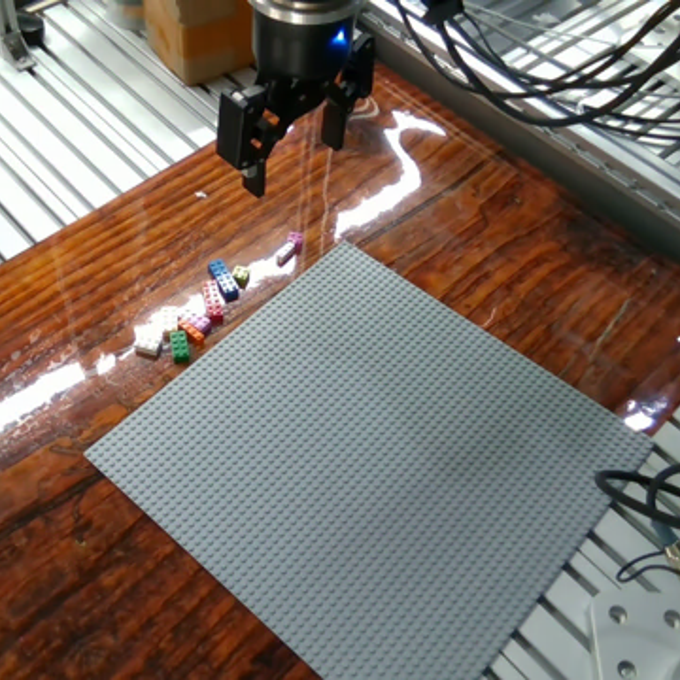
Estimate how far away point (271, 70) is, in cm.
63.6
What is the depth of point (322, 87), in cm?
68.4
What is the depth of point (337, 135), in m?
0.75
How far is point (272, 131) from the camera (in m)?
0.67
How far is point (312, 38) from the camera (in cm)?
60.8
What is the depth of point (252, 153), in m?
0.68
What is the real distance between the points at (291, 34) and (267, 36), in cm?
2.1
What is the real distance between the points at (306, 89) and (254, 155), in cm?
6.4
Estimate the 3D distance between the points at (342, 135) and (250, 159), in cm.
10.3
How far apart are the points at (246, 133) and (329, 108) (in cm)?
11.3
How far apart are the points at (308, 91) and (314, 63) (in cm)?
4.0
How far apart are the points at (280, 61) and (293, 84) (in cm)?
3.3
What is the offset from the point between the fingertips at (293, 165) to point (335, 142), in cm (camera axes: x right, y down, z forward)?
3.6, -2.2, 1.1
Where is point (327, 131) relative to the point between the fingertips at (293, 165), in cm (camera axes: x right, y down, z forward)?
3.0, -3.1, 1.1
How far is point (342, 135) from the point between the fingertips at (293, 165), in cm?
5.0
